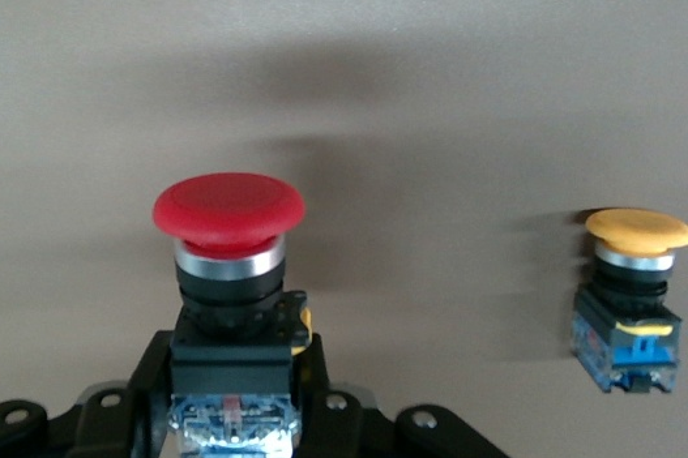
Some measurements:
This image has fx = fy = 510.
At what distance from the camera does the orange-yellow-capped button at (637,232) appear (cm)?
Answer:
21.7
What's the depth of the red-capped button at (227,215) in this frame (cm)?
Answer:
12.4
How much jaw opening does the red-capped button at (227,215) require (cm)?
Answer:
3.9
